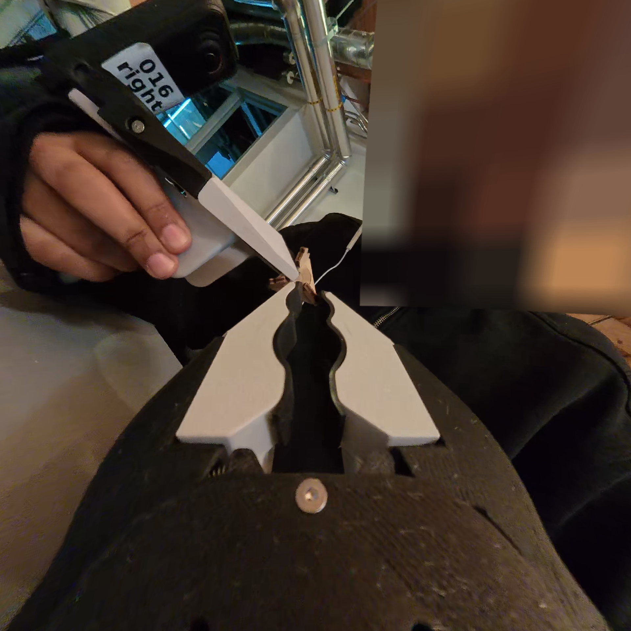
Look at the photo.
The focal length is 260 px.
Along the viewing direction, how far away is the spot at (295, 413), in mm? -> 298 millimetres.
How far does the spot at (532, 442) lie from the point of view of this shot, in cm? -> Roughly 21.8 centimetres from the viewpoint.
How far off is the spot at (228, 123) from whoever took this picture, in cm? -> About 392.7 centimetres.
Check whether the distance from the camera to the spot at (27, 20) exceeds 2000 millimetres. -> Yes.
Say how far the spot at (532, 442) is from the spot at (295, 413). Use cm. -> approx 21.7 centimetres
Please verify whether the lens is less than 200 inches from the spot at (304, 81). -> Yes.
